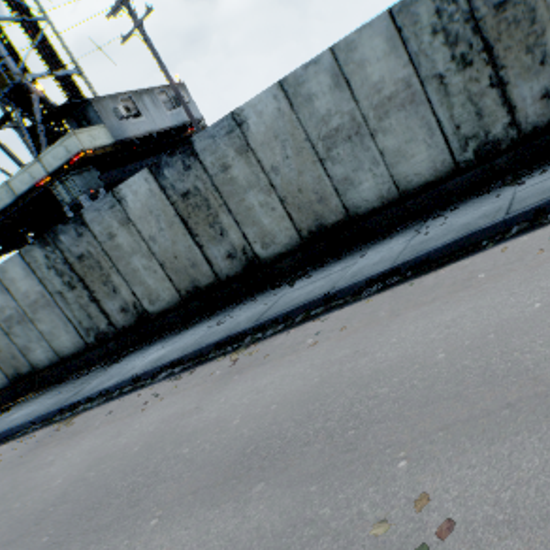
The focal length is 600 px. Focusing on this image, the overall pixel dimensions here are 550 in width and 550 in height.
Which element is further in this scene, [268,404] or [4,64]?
[4,64]

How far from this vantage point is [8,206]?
94.1 feet

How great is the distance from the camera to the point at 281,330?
10.2 meters

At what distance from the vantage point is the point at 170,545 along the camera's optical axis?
4.86 metres

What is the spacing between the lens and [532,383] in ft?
13.4

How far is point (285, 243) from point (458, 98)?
4632 mm

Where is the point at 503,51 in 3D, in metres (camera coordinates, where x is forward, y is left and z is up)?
(10.34, -3.88, 3.66)

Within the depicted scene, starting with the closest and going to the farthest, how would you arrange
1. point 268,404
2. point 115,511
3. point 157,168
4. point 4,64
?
1. point 115,511
2. point 268,404
3. point 157,168
4. point 4,64

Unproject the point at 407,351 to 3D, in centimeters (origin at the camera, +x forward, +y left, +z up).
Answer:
(607, -138, -79)

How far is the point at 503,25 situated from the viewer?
10.2m

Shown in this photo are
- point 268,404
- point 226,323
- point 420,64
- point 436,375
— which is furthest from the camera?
point 226,323

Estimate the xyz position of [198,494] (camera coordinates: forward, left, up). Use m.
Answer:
(5.54, 0.70, -2.05)

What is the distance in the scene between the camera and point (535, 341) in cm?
466

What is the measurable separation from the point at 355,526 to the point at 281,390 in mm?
3531

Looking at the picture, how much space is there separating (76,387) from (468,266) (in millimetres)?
11110

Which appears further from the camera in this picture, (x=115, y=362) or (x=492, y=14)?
(x=115, y=362)

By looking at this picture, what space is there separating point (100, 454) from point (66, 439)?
2648mm

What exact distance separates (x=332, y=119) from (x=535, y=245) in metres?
5.94

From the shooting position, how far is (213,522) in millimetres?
4806

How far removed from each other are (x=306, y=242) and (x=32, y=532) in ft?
25.9

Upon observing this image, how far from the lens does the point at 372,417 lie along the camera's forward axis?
5.04 meters

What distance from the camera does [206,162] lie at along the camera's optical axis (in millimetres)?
13615

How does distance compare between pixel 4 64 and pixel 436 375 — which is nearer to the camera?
pixel 436 375
